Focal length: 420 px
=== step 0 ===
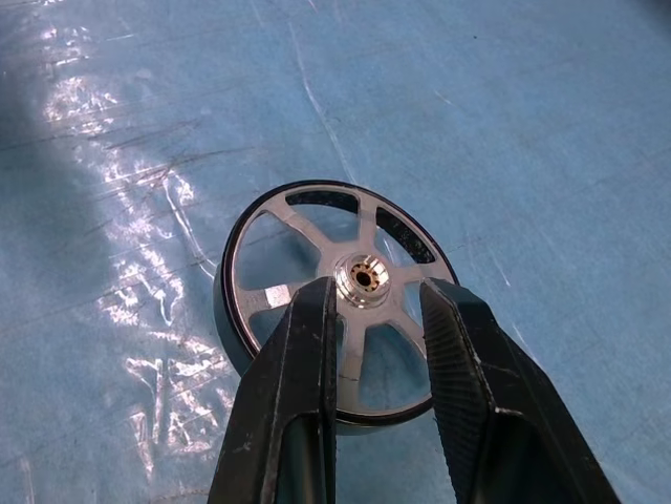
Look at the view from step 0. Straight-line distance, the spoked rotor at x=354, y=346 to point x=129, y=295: 0.081 m.
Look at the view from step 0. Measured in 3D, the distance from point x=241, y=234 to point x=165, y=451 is 0.069 m.
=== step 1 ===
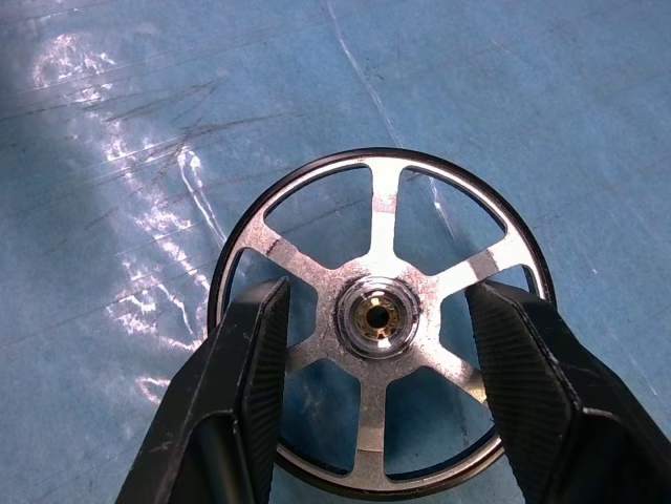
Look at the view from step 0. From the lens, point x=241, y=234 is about 0.118 m away.
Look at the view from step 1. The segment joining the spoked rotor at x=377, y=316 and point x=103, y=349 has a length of 0.076 m.
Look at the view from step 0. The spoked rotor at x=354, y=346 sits 0.111 m from the camera.
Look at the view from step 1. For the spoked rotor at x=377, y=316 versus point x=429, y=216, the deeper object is point x=429, y=216.
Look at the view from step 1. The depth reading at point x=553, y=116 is 0.170 m.
